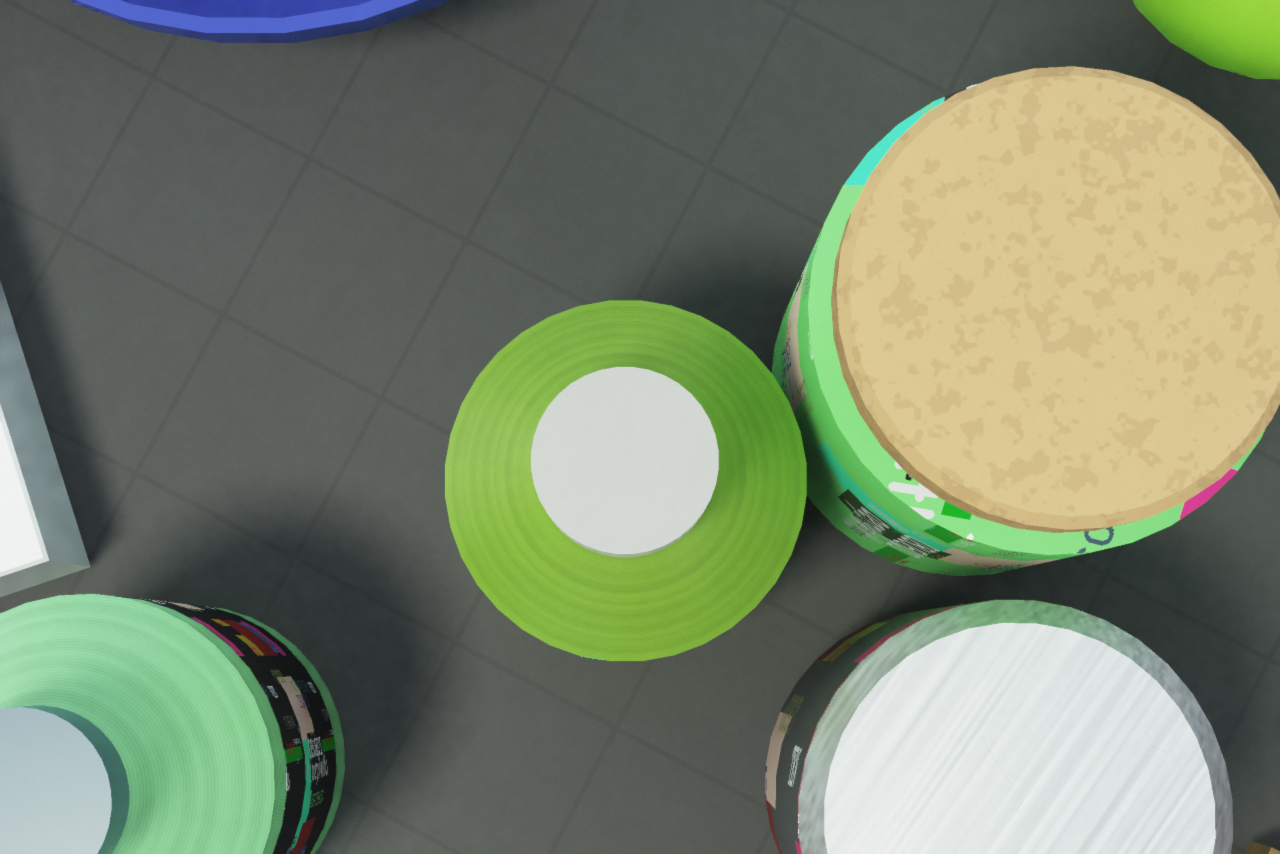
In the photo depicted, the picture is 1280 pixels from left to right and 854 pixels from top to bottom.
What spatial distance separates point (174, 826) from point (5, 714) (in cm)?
3.8

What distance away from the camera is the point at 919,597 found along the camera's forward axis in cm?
50.7

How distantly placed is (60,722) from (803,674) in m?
0.185

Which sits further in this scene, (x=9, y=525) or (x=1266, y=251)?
(x=9, y=525)

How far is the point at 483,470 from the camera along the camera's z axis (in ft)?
1.324

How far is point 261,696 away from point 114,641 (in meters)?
0.030

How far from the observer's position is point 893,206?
0.378 meters

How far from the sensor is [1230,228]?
1.240ft

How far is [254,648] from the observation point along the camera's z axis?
0.446 m

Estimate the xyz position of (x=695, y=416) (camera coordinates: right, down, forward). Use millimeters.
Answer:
(9, -2, 373)

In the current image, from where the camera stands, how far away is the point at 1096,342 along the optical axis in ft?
1.234

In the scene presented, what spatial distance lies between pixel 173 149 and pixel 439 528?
4.04 inches

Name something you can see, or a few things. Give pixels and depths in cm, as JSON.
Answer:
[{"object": "jar", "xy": [1035, 324], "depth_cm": 37.6}]

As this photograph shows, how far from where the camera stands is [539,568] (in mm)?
398

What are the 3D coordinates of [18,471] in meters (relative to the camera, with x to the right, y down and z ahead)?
(-0.125, 0.009, 0.471)

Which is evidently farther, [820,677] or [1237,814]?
[1237,814]

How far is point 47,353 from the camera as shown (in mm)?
511

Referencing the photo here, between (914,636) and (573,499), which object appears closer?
(573,499)
